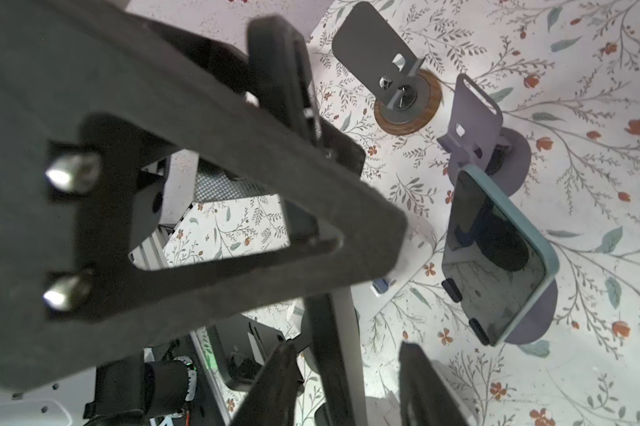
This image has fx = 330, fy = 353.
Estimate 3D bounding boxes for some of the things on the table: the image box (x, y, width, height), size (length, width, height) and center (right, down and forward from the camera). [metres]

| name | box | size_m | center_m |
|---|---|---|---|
| gray phone stand | [332, 2, 109, 133] | [0.081, 0.068, 0.132] | [0.084, -0.152, 0.368] |

